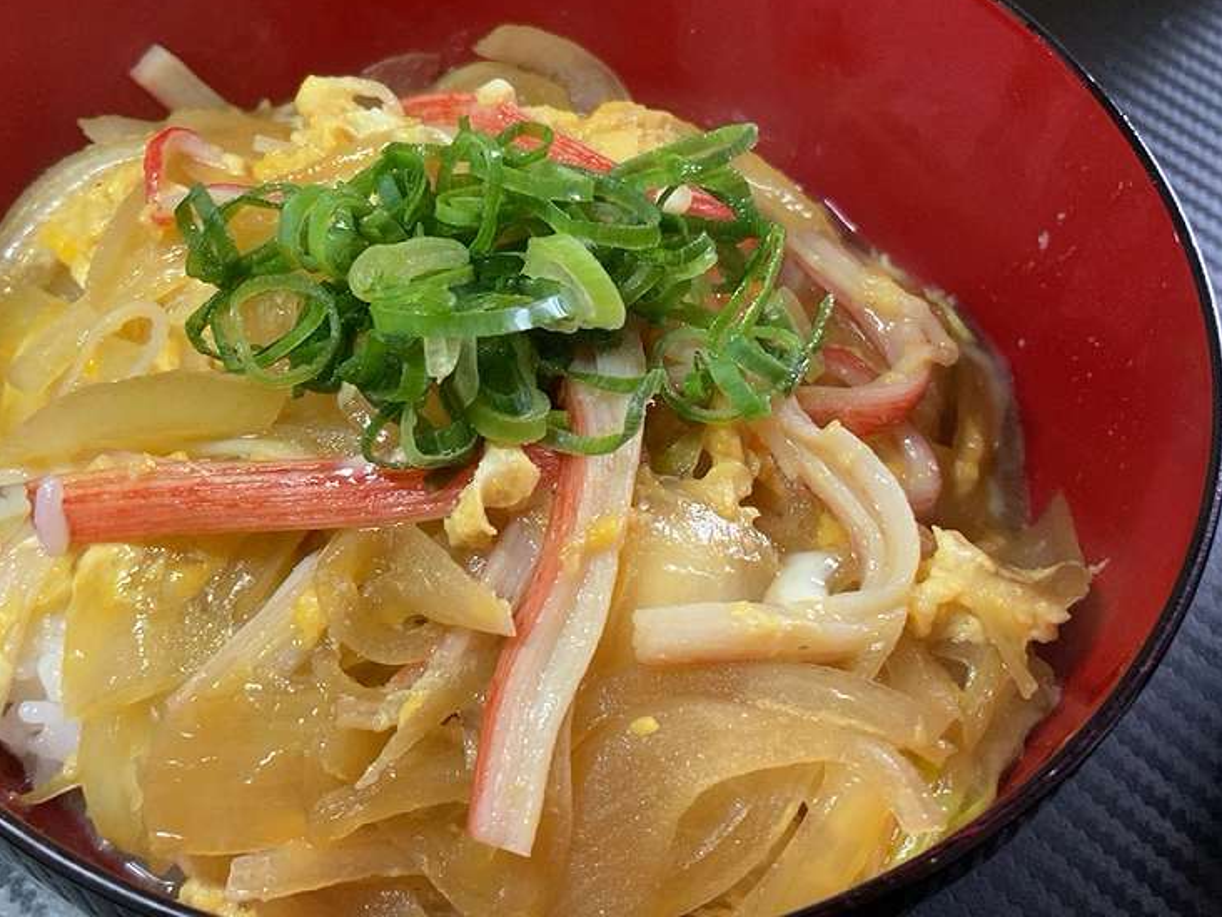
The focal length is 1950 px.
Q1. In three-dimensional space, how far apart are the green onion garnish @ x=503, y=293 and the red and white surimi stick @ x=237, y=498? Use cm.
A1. Roughly 2.8 cm

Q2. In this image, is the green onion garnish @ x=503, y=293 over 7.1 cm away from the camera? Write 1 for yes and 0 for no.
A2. 1

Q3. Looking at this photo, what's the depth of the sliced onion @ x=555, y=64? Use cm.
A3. Roughly 22.5 cm

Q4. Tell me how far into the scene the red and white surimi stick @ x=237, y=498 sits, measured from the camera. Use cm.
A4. Roughly 16.4 cm

